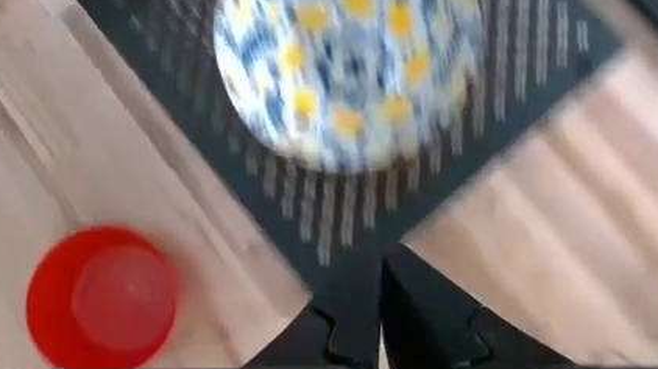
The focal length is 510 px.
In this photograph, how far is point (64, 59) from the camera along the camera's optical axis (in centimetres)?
46.4

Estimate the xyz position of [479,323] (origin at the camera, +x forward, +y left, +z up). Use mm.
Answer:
(69, -21, -19)

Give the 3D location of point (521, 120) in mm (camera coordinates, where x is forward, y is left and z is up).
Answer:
(281, -108, 36)

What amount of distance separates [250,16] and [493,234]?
0.283m

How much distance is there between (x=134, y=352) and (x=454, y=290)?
1.345ft

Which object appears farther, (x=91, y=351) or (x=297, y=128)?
(x=91, y=351)

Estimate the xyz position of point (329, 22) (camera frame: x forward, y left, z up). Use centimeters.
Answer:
(24.5, -0.1, 7.9)

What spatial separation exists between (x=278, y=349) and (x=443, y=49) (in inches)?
7.10

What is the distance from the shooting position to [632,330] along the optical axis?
0.409m

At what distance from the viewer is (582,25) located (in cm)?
28.5

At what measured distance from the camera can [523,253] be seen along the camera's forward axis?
1.382 feet

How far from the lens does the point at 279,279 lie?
16.98 inches

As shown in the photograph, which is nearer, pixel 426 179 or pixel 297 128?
pixel 297 128

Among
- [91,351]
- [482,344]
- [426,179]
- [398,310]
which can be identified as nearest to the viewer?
[482,344]

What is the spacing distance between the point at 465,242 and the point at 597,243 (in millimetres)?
110

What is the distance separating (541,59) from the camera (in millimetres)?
284

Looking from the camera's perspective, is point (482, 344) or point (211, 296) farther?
point (211, 296)

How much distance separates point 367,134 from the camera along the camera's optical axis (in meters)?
0.216

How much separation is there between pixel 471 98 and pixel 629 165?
8.89 inches

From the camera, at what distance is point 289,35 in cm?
24.6

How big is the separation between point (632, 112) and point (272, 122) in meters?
0.356

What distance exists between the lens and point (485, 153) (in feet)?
0.919

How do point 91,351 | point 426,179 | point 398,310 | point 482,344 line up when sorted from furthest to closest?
point 91,351, point 426,179, point 398,310, point 482,344
